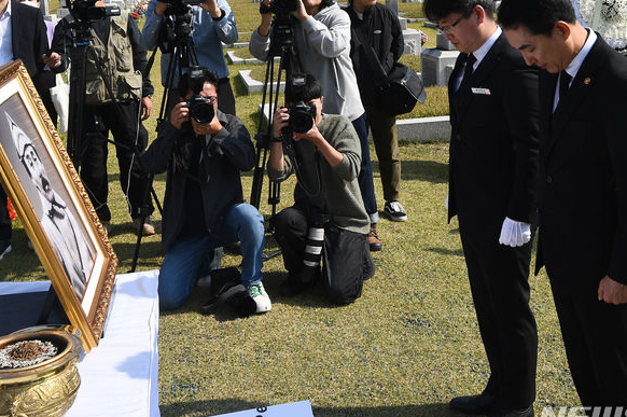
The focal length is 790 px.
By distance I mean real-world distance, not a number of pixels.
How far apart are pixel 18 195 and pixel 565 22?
152 centimetres

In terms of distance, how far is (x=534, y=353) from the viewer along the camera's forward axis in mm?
2854

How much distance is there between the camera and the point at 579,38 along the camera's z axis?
219 cm

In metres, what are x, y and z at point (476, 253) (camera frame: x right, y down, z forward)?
(0.59, 0.16, 2.87)

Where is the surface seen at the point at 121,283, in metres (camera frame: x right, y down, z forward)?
(-0.69, 0.27, 2.85)

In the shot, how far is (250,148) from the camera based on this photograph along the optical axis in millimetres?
4232

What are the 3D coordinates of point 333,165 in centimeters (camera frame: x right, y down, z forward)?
(10, -23, 415)

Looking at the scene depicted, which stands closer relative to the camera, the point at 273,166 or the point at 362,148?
the point at 273,166

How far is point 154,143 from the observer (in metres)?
4.22

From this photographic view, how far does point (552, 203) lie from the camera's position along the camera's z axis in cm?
235

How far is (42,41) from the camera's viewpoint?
5.01m

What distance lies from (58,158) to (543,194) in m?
1.51

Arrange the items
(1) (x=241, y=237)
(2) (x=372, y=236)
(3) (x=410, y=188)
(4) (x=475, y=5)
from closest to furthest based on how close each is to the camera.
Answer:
(4) (x=475, y=5) < (1) (x=241, y=237) < (2) (x=372, y=236) < (3) (x=410, y=188)

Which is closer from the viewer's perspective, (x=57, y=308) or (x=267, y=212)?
(x=57, y=308)

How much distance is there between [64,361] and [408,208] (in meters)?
4.31

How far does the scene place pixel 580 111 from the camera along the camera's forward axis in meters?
2.18

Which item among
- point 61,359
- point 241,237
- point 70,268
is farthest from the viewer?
point 241,237

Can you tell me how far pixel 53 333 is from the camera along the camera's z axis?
6.24ft

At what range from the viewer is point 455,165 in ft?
9.48

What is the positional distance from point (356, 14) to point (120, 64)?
1595mm

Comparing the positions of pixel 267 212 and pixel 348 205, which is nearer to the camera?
pixel 348 205

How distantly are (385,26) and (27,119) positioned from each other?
11.2ft

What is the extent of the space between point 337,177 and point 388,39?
151cm
